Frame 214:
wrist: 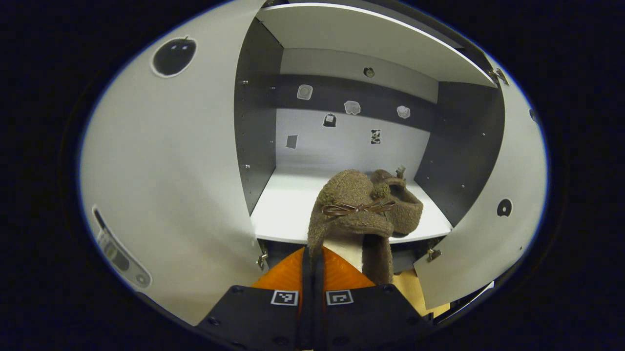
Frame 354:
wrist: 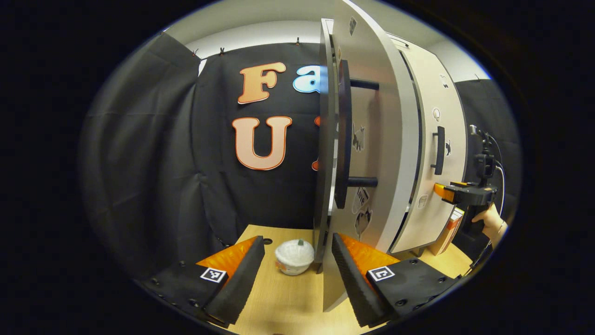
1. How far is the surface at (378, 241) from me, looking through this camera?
9.4 cm
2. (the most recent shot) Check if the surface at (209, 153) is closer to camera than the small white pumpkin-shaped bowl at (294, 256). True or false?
false
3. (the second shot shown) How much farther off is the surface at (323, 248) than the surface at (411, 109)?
31.8 cm
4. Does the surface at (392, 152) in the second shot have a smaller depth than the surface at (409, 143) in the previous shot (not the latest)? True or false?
true
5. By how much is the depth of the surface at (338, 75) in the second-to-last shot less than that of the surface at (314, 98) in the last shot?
34.9 cm
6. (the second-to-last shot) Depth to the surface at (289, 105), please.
41.1 cm
